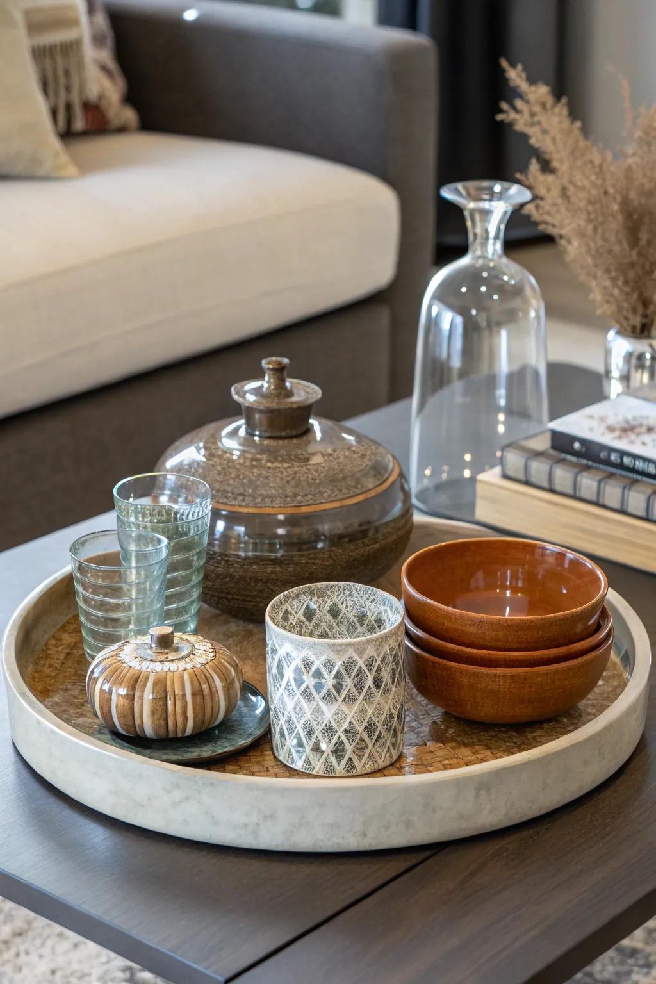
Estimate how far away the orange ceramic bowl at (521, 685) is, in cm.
168.9
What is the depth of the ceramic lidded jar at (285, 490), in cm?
183.4
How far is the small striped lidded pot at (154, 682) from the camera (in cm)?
165.8
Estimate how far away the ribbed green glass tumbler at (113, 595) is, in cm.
175.4
